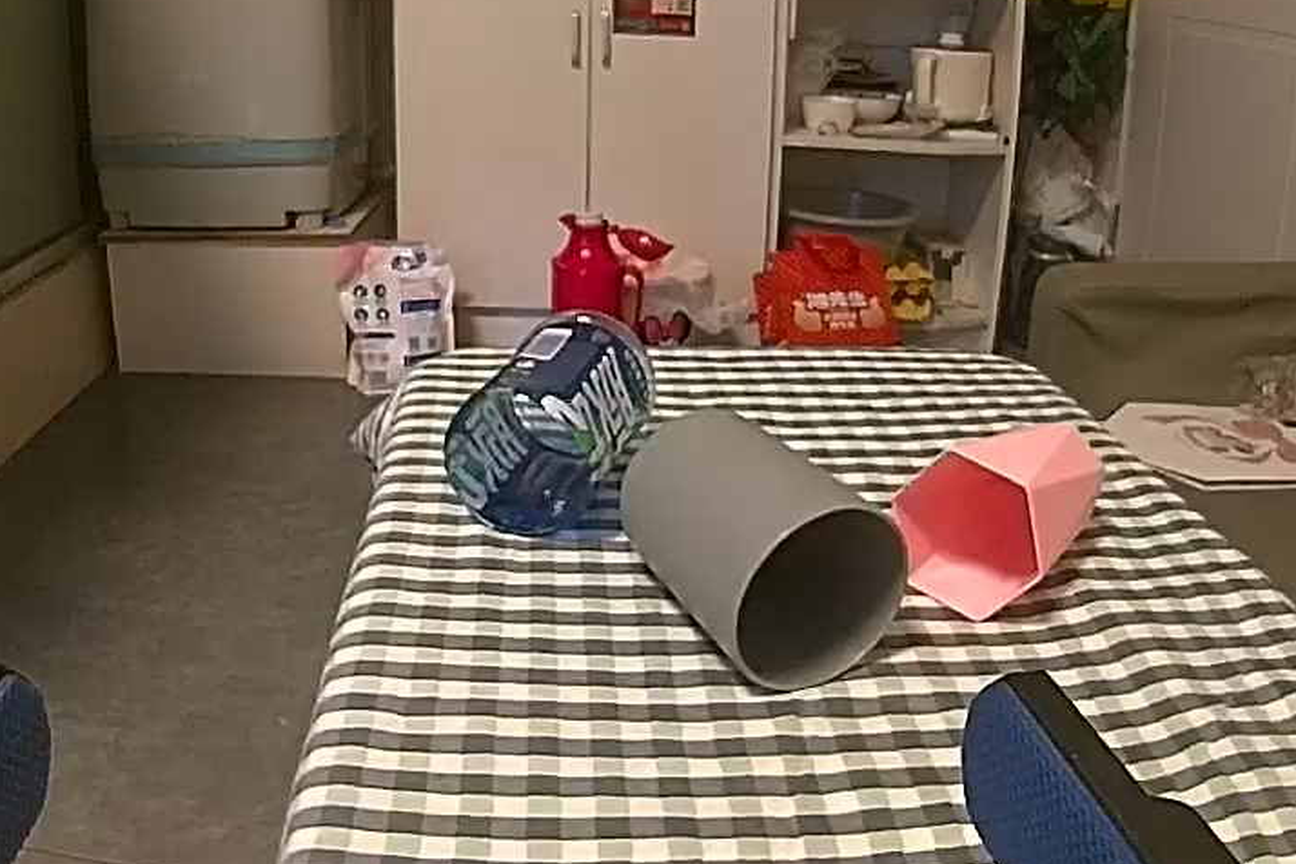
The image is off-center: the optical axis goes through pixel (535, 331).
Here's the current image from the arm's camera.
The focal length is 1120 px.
(1) Provide the 3D position vector of the blue bottle pack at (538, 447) in the camera's frame, axes x forward, y left, z up, in cm.
Solution: (45.7, -1.6, -3.7)
(2) Along the camera axes (x forward, y left, z up), how far is the grey cup from the camera in each direction? Give signed values in cm.
Solution: (35.8, -7.5, -6.4)
